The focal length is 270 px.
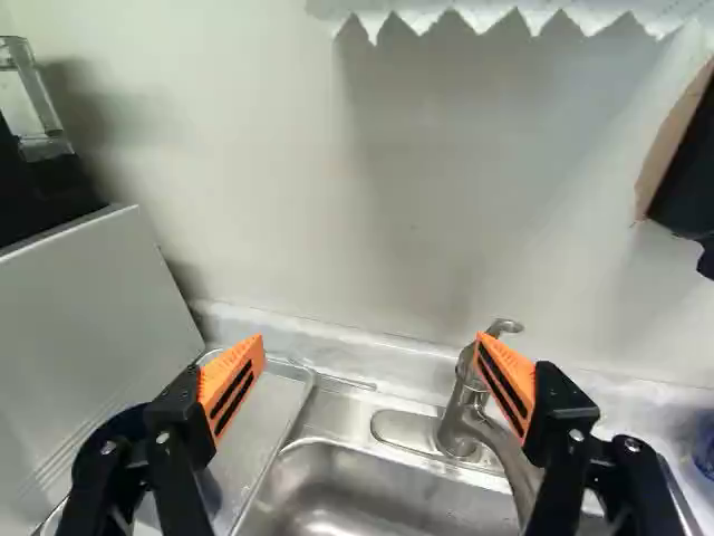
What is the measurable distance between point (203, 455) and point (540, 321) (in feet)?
1.379

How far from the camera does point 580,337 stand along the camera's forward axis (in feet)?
1.258

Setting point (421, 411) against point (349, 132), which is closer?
point (349, 132)

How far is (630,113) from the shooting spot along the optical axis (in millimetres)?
242

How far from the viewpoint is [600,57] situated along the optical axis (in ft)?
0.742

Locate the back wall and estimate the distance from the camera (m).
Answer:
(279,223), 0.410 m

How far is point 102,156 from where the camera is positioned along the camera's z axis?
0.425 m

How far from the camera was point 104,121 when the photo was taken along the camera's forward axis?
38.9 centimetres

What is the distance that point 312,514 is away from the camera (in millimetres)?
479

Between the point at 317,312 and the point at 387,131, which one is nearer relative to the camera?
the point at 387,131

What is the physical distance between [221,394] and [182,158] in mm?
405

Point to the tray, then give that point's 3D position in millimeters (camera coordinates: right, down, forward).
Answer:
(262,420), at (-173, 233, 440)

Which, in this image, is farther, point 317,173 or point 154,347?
point 154,347

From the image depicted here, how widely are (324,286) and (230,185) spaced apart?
208 mm

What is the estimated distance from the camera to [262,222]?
41.7 cm

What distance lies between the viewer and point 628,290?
0.331m

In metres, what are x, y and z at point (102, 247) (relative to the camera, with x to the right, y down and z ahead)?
(-0.335, -0.041, 0.332)

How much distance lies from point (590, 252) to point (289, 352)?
50.3cm

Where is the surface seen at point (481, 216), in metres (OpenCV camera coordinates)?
(0.140, -0.078, 0.328)
